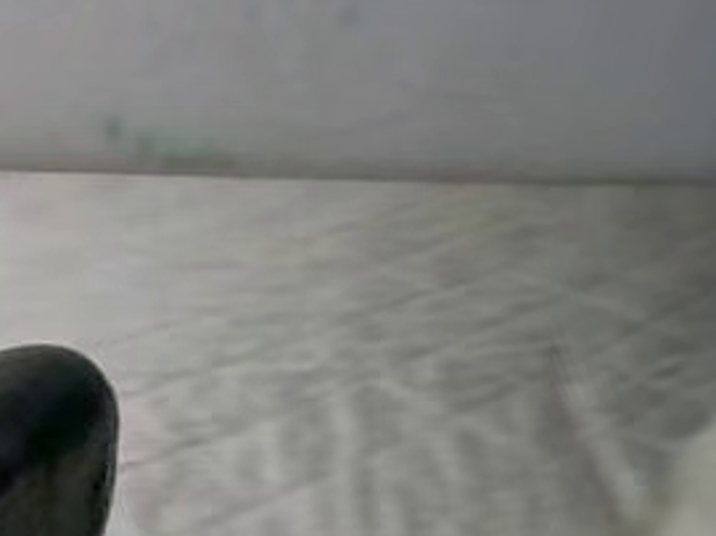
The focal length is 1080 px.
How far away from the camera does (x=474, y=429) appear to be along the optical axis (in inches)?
33.92

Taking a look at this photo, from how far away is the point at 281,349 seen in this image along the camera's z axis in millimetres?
988

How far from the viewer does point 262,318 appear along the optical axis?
104.9 centimetres

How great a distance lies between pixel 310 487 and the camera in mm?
785

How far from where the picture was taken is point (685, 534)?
0.54 m

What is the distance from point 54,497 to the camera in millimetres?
85

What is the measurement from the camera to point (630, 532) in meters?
0.74
